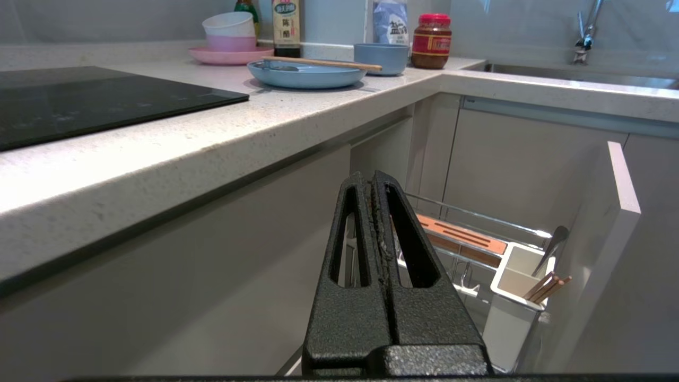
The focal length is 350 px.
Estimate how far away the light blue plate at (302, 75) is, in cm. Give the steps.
Actual size ≈ 16.3 cm
Edge pixels: (250, 71), (357, 81)
Apparent size = √((357 - 250)² + (81 - 71)²) = 107 px
Depth = focal length × actual size / apparent size = 350 × 16.3 / 107 = 53.3 cm
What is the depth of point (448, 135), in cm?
81.4
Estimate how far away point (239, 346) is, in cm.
44.7
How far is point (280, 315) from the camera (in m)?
0.51
